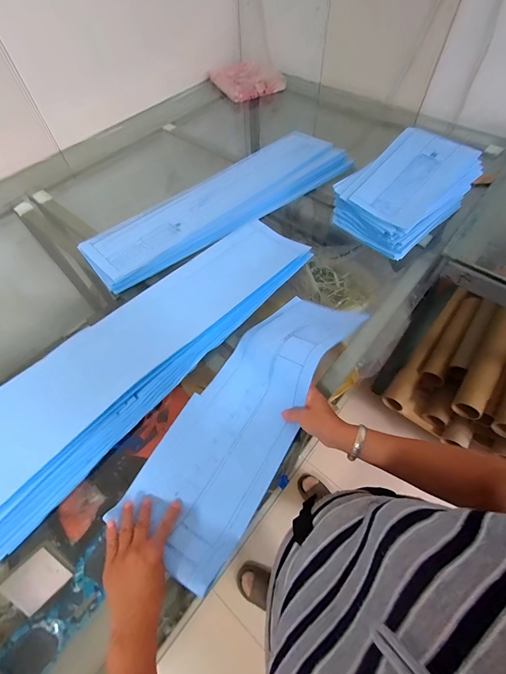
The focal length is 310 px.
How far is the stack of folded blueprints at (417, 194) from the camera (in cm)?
89.5
